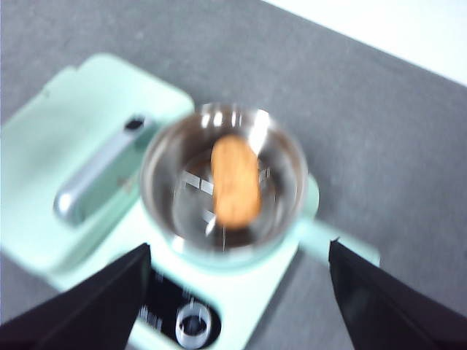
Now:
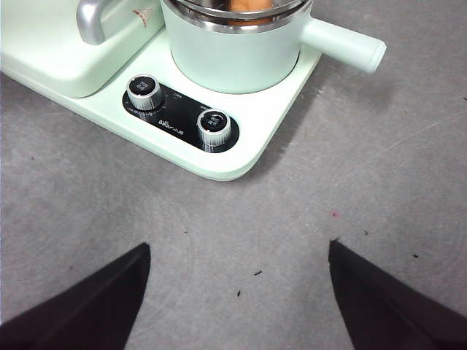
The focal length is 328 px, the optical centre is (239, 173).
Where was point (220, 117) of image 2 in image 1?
[199, 323]
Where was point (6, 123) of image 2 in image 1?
out of view
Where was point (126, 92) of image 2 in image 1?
hidden
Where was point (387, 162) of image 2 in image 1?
hidden
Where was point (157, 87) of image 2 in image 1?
hidden
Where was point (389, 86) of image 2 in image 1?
[386, 233]
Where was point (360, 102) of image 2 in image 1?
hidden
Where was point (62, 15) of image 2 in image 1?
[40, 185]
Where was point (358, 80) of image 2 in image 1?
[354, 225]
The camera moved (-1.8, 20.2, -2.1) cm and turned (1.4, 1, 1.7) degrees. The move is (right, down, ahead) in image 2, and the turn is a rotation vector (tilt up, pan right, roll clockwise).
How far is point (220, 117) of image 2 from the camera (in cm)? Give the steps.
In image 1: (199, 323)
Lens distortion: small
With the camera's turn undone = (199, 323) rotated by (-1.4, -1, -1.7) degrees = (197, 334)
Shift in y = 334 - 117 = 217 px
Pixels from centre = 334 - 173 = 161 px
Depth = (focal length · move down - pixels from centre · move ahead) / shift = (328 · 20.2 - 161 · (-2.1)) / 217 = (6625.6 - (-338.1)) / 217 = 6963.7 / 217 = 32.1 cm
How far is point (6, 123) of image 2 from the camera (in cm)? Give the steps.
In image 1: out of view, so can't triangulate
Depth by eye ≈ 40.3 cm
